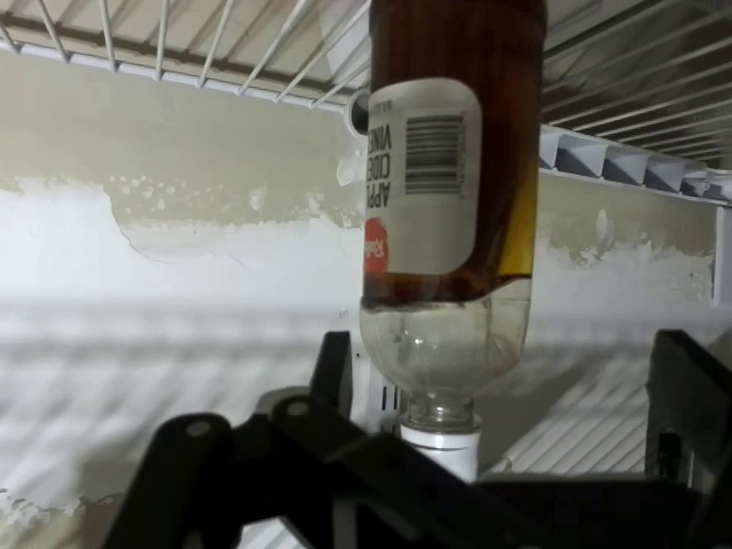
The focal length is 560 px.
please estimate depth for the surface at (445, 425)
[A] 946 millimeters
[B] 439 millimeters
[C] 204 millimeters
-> [C] 204 millimeters
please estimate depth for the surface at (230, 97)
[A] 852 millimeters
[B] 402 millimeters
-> [B] 402 millimeters
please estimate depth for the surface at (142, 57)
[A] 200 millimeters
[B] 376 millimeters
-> [B] 376 millimeters
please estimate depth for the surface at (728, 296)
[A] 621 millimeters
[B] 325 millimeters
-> [A] 621 millimeters
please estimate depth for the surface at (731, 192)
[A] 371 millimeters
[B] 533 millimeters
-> [B] 533 millimeters
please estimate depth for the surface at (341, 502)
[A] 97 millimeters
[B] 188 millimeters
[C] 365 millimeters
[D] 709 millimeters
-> [A] 97 millimeters
